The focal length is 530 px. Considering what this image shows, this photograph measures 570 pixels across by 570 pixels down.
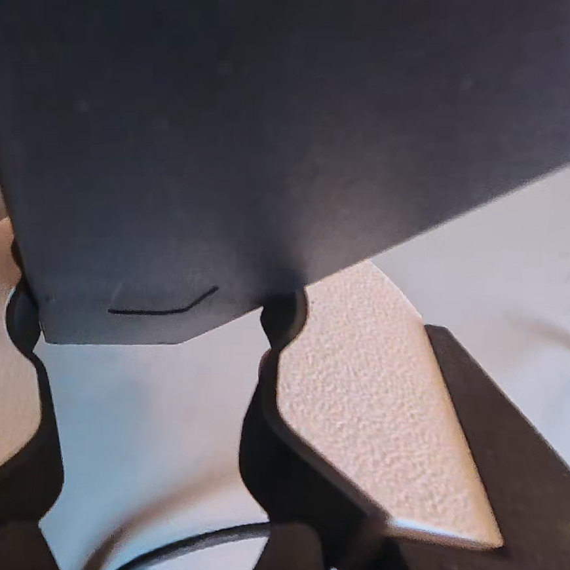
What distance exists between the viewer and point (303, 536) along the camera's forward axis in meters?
0.064

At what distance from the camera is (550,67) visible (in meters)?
0.053

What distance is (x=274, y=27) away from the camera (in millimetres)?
37

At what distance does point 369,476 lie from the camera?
0.073 meters

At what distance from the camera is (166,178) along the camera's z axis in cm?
5.6

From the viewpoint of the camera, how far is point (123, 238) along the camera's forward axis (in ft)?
0.230

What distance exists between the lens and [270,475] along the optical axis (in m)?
0.076

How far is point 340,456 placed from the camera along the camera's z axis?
74 millimetres

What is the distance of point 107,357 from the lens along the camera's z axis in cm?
19.9
